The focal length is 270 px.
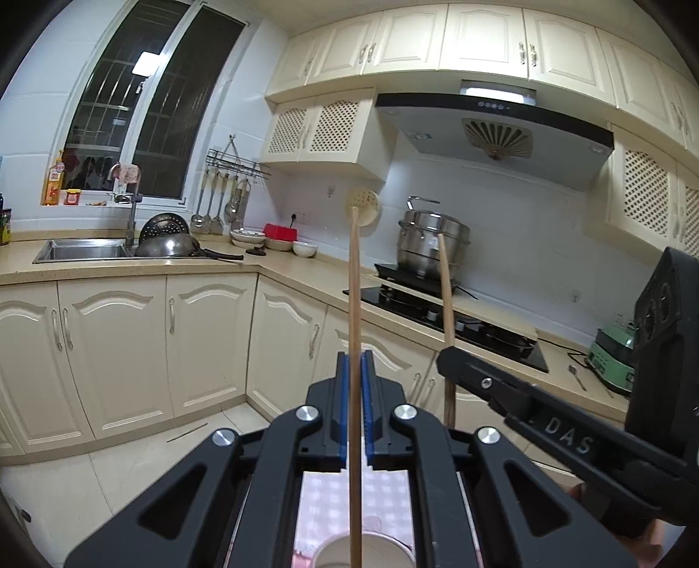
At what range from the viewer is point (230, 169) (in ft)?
4.51

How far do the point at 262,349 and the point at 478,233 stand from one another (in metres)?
1.16

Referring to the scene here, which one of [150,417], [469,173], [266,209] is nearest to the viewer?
[150,417]

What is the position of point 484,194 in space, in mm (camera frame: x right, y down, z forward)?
(645, -480, 1140)

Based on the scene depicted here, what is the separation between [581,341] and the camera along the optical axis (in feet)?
3.00

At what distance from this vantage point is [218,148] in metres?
1.26

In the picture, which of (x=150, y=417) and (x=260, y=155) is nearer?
(x=150, y=417)

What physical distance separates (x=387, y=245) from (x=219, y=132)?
3.920 feet

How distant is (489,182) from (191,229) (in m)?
1.60

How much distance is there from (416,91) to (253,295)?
48.49 inches

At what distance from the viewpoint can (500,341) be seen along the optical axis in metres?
0.84

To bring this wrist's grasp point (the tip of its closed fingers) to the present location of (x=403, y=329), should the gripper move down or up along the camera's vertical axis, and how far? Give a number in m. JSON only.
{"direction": "down", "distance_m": 0.077}

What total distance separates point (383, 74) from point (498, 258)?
3.323ft

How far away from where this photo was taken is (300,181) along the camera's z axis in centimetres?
173.5

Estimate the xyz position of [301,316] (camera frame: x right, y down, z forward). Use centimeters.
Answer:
(-19.7, 9.1, 102.7)

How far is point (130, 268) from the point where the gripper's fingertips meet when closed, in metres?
0.90

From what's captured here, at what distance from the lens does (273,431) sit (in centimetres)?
6.9

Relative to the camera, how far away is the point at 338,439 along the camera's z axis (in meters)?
0.07

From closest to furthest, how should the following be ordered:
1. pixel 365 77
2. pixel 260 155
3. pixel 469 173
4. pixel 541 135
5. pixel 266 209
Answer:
pixel 541 135
pixel 365 77
pixel 469 173
pixel 260 155
pixel 266 209

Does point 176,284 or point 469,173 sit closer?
point 176,284

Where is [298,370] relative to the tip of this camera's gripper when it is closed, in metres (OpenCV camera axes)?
(-0.220, 0.284, 0.929)

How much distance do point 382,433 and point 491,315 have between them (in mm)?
926

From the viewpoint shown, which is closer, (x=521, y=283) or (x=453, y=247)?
(x=453, y=247)

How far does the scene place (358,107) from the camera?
43.48 inches

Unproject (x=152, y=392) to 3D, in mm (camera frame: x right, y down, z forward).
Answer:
(-821, 411, 824)

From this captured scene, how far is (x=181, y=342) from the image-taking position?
90.7 cm

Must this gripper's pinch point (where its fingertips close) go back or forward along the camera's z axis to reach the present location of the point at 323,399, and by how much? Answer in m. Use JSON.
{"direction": "back", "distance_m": 0.041}
